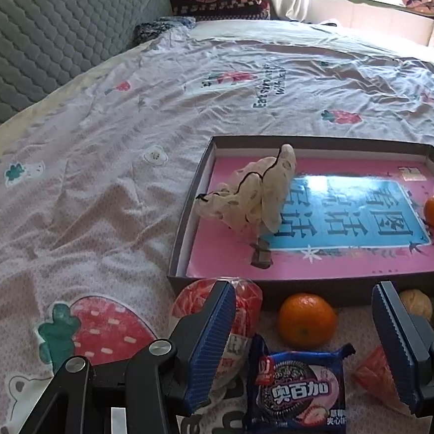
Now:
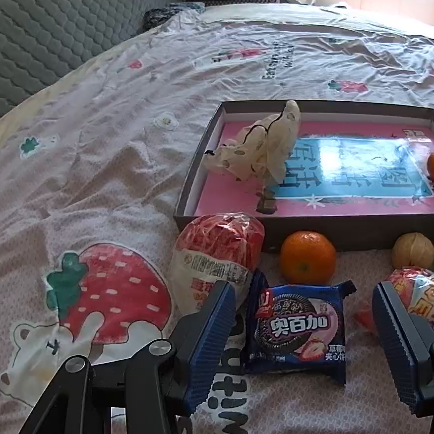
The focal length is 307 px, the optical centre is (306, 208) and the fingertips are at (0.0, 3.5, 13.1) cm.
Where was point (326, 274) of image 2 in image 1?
[325, 336]
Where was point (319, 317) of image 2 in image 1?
[320, 384]
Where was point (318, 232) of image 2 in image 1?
[316, 295]
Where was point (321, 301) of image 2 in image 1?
[321, 368]
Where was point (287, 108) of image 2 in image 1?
[283, 154]
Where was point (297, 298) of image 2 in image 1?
[298, 365]
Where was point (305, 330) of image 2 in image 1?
[306, 396]
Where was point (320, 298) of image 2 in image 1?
[321, 365]
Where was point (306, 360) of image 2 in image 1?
[308, 425]
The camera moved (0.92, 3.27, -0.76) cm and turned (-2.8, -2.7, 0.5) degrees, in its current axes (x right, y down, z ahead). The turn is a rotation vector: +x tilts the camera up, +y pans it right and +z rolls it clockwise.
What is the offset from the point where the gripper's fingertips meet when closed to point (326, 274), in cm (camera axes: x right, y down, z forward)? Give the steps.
Match in image 1: (325, 336)
Lens distortion: too large to triangulate
Depth ≈ 20.2 cm
Right of the camera = (x − centre x) × depth ÷ focal length = (326 − 306) × 20.2 ÷ 307 = 1.3 cm
Down from the camera = (y − centre y) × depth ÷ focal length = (274 − 208) × 20.2 ÷ 307 = 4.3 cm
From the fingertips = (right, down, depth) − fingertips = (1.3, 4.3, 20.2) − (0.0, 3.5, 13.1) = (1.3, 0.8, 7.1) cm
Between the fingers? no
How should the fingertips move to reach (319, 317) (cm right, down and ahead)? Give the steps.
Match in image 1: (320, 384)
Lens distortion: too large to triangulate
Depth ≈ 17.6 cm
Right of the camera ≈ 0.7 cm
Down from the camera ≈ 6.6 cm
From the fingertips = (right, down, depth) − fingertips = (0.7, 6.6, 17.6) − (0.0, 3.5, 13.1) = (0.7, 3.1, 4.5) cm
Between the fingers? no
